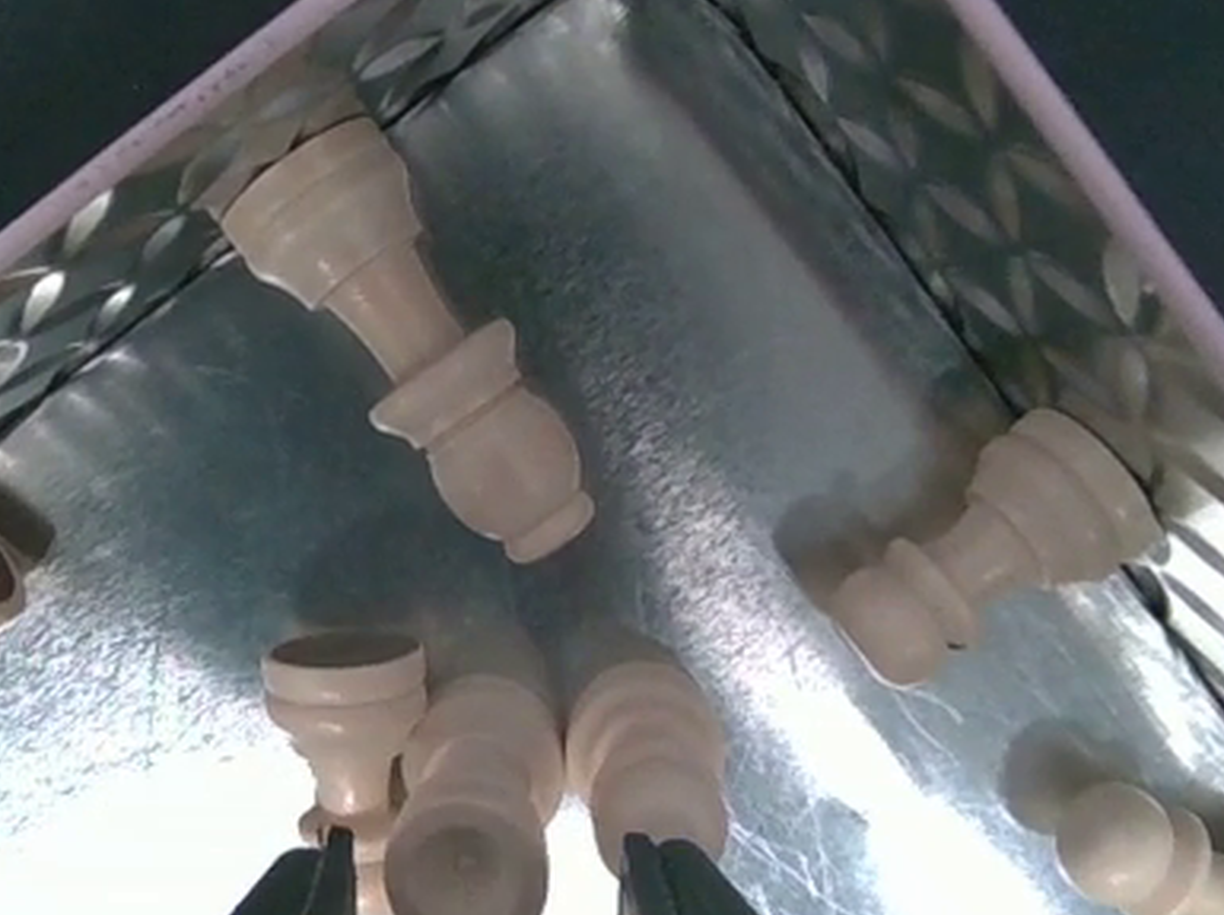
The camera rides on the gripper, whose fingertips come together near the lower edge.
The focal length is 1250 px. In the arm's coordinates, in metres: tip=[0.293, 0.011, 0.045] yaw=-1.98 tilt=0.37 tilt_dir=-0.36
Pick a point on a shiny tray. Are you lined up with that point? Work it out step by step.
Shiny tray: at (729, 138)
Where the gripper would land: (487, 891)
Gap right in the image ≈ 0.024 m
Gap up in the image ≈ 0.064 m
Image right, in the arm's axes = (cos(yaw), sin(yaw)) = (cos(-1.98), sin(-1.98)) = (-0.398, -0.917)
Image up, in the arm's axes = (-sin(yaw), cos(yaw)) = (0.917, -0.398)
Move = gap right · image right + gap up · image up = 0.024 · (-0.398, -0.917) + 0.064 · (0.917, -0.398) = (0.049, -0.047) m
Goal = tip + move = (0.293, 0.011) + (0.049, -0.047) = (0.342, -0.036) m
Length of the move = √(0.049² + (-0.047)²) = 0.068 m
Lined up (within 0.02 m)? 0.068 ≥ 0.02, so no
